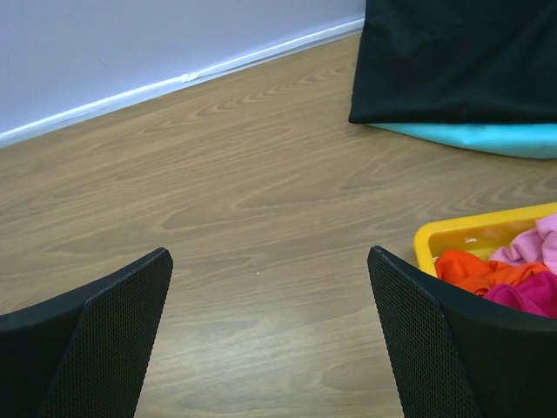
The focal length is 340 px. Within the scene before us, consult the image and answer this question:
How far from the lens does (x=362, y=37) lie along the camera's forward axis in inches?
17.30

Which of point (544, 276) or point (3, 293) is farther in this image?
point (3, 293)

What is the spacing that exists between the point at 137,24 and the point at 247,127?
8.56 inches

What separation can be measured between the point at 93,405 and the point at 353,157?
0.376 metres

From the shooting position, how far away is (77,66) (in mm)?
536

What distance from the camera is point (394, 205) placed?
38.1 centimetres

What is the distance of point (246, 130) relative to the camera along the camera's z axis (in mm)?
481

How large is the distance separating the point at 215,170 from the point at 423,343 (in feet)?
1.337

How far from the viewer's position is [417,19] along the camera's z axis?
41.5 centimetres

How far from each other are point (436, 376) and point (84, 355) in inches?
3.49

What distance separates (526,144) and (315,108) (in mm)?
246

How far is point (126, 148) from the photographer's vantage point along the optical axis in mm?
532

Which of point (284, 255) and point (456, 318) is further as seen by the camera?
point (284, 255)

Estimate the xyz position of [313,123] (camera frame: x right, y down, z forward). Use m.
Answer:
(0.044, -0.116, 0.454)

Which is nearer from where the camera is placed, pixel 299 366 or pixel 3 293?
pixel 299 366

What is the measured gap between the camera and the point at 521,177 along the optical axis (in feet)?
1.164

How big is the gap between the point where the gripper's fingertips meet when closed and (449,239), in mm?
224

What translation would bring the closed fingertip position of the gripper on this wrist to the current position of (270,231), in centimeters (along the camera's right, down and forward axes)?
(-0.7, 0.5, 26.2)

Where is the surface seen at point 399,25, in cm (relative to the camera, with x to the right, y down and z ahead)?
(14.6, -22.9, 41.9)

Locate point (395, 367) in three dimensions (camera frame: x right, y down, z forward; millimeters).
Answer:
(39, 54, 117)

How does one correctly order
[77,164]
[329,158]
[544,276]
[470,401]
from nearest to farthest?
[470,401]
[544,276]
[329,158]
[77,164]

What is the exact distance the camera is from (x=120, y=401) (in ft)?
0.337

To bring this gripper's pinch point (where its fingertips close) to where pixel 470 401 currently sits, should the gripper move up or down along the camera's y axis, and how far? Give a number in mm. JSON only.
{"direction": "down", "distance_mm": 20}

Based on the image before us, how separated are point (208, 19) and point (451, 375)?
53.5 centimetres

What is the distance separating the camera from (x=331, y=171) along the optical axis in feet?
1.376

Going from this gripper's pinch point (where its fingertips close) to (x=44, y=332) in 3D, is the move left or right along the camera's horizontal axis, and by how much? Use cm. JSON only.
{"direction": "left", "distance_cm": 4.4}

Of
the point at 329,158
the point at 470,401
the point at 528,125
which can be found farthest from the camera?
the point at 329,158
